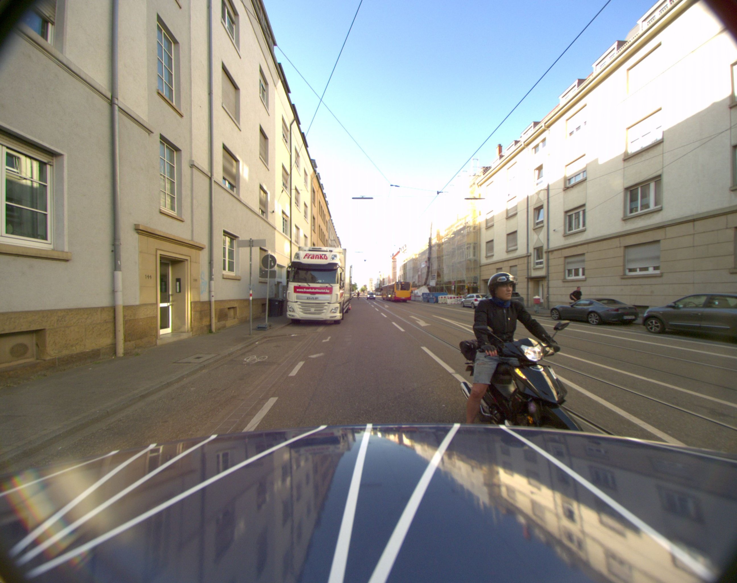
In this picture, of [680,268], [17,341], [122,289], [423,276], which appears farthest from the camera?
[423,276]

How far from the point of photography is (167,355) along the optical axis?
6419mm

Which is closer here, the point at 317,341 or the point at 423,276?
the point at 317,341

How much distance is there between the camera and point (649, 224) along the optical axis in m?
13.1

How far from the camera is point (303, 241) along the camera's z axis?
24747mm

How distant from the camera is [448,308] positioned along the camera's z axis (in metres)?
24.6

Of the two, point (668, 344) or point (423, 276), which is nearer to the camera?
point (668, 344)

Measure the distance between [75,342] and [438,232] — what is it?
139 ft

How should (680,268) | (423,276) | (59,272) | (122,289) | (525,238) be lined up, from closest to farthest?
(59,272) → (122,289) → (680,268) → (525,238) → (423,276)

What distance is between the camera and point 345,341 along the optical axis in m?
8.83

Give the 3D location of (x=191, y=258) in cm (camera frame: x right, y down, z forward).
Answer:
(-562, -112, 816)

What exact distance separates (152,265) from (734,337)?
16441 mm

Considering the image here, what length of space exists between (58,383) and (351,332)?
7768 millimetres

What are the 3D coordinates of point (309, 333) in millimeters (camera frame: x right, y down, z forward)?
(-2479, 1586, 10589)

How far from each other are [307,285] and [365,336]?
3803 mm

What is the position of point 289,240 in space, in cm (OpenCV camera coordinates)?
(-608, -404, 1963)

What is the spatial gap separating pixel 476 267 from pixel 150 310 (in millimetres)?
31447

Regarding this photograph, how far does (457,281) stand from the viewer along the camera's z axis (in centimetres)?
3550

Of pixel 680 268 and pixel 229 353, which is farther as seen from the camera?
pixel 680 268

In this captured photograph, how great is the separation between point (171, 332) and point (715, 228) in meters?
20.8

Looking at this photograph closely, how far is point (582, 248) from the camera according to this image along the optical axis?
1704 cm

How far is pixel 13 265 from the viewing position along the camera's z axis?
393cm

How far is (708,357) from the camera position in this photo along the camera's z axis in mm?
6544
